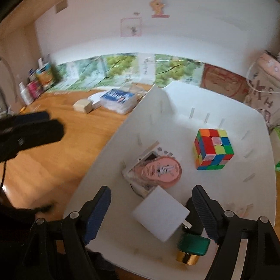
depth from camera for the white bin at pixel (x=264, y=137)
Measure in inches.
6.5 inches
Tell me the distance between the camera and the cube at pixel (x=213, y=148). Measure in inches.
7.3 inches
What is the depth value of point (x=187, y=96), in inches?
10.5 inches
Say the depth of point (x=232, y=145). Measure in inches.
9.7 inches
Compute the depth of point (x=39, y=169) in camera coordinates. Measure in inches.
9.9 inches
